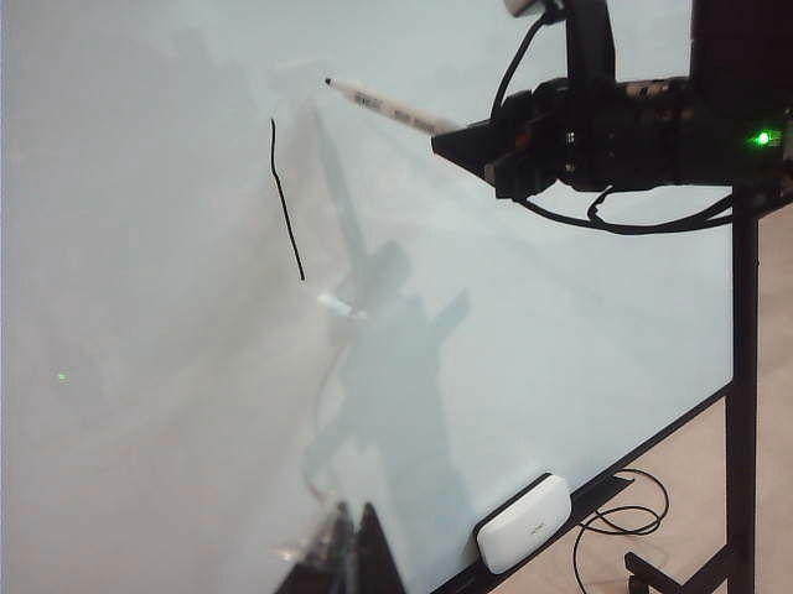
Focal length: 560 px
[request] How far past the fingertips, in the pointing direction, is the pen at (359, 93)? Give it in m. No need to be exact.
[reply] 0.42
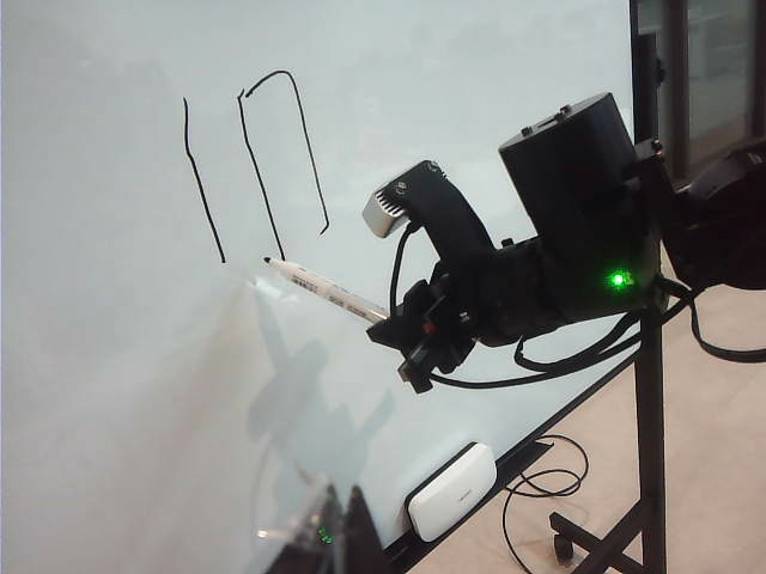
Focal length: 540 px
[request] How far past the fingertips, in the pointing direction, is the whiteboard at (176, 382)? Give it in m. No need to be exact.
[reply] 0.29
